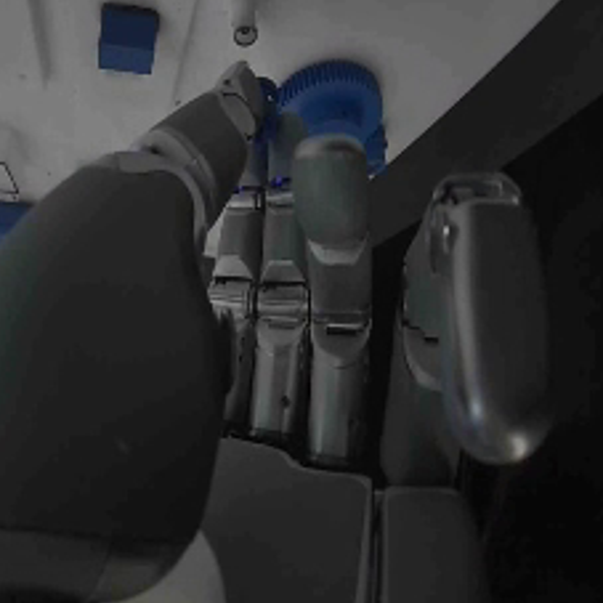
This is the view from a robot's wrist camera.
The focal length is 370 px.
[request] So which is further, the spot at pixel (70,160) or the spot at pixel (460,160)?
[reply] spot at pixel (460,160)
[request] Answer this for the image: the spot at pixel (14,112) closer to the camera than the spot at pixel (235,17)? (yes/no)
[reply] No
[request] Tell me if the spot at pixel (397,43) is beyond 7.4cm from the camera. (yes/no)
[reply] Yes
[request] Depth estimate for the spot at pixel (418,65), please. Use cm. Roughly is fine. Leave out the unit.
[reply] 16
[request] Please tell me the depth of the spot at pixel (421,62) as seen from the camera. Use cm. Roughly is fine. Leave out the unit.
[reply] 16
